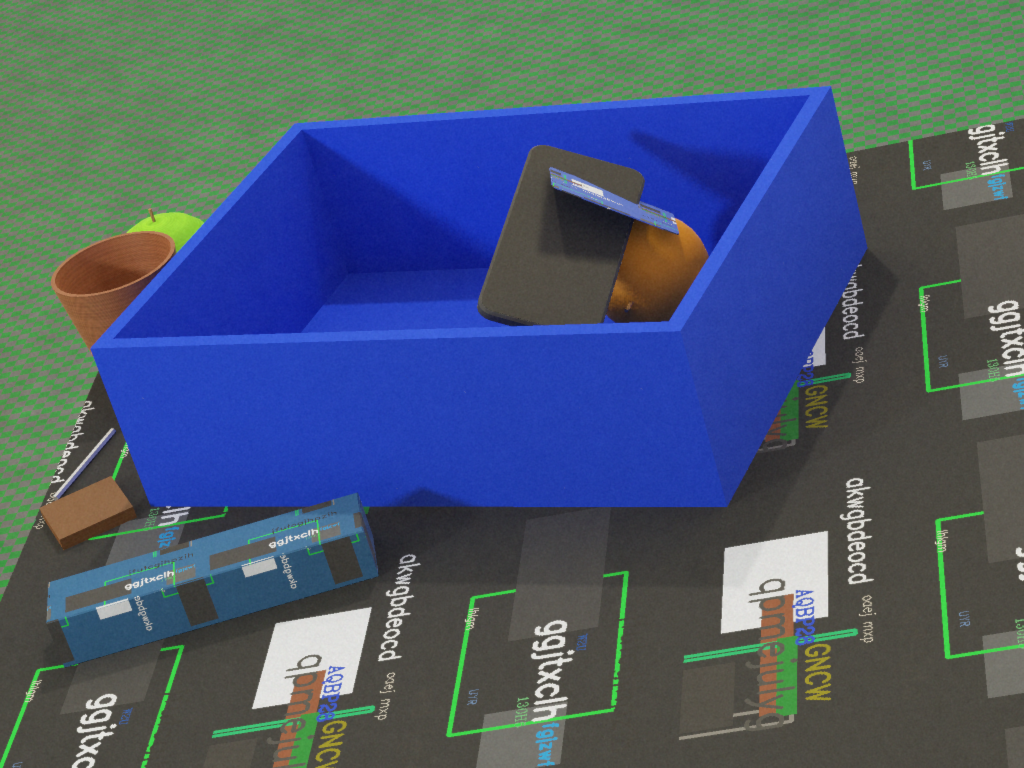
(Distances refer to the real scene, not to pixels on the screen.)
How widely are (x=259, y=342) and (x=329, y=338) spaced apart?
0.157 feet

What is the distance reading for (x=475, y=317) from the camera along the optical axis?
6.312ft

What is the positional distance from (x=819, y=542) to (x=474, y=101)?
265.5 cm

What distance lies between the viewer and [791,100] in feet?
5.962

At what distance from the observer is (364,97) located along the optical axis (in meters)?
4.306

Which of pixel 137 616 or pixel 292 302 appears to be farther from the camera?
pixel 292 302

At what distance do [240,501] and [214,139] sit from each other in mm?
2584

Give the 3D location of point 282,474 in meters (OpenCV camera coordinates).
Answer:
(-0.143, 0.056, 1.762)

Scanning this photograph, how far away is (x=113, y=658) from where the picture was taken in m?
1.674

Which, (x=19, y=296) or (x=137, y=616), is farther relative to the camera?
(x=19, y=296)

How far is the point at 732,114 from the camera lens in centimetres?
184.0

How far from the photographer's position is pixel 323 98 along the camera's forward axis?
4.345 metres

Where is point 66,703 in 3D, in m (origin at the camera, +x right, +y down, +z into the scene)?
(-0.259, 0.186, 1.645)

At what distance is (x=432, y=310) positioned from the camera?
195.0 centimetres

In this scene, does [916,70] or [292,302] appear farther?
[916,70]

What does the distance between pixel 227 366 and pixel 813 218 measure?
37.9cm

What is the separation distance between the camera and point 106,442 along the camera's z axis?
1.909m
